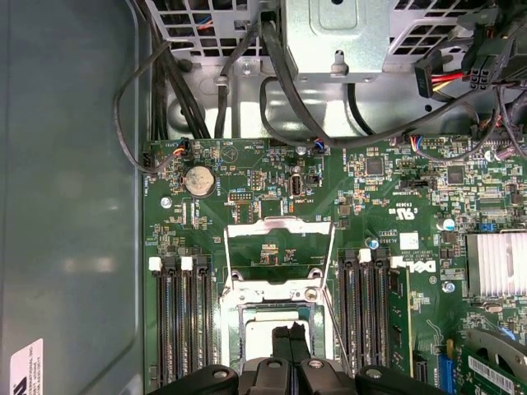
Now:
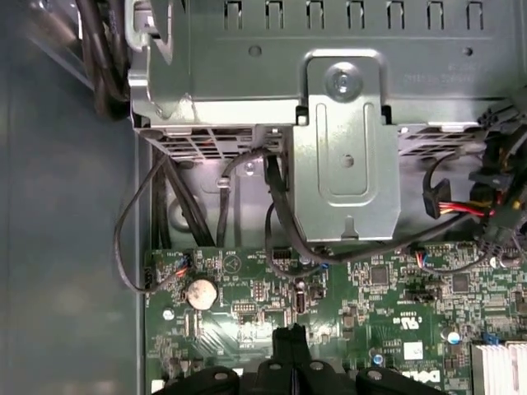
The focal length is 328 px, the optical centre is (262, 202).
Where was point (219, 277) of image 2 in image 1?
[216, 167]
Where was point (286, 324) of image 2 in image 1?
[282, 214]
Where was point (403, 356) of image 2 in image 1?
[399, 246]
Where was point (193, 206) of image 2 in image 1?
[192, 102]
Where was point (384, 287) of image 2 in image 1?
[379, 178]
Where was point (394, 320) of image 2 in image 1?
[390, 211]
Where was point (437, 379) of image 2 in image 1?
[433, 269]
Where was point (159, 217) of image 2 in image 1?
[158, 115]
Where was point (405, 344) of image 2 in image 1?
[401, 234]
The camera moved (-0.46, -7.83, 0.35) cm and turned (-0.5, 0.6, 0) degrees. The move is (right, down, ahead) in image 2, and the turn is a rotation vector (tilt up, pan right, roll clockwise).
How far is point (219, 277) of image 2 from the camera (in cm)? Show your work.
Match in image 1: (216, 167)
Lens distortion: small
Without the rotation = (216, 167) rotated by (0.5, -0.6, 0) degrees = (212, 164)
Shift in y = 164 − 277 = -113 px
Pixels from centre = 164 − 202 = -38 px
Depth = (focal length × move down − pixels from centre × move ahead) ÷ shift = (328 × (-7.83) − (-38) × 0.35) ÷ (-113) = (-2568.24 − (-13.3)) ÷ (-113) = -2554.94 ÷ (-113) = 22.6 cm
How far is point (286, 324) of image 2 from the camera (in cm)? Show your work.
Match in image 1: (282, 214)
Lens distortion: small
Without the rotation = (282, 214) rotated by (0.5, -0.6, 0) degrees = (279, 211)
Shift in y = 211 − 324 = -113 px
Pixels from centre = 211 − 202 = 9 px
Depth = (focal length × move down − pixels from centre × move ahead) ÷ shift = (328 × (-7.83) − 9 × 0.35) ÷ (-113) = (-2568.24 − 3.15) ÷ (-113) = -2571.39 ÷ (-113) = 22.8 cm
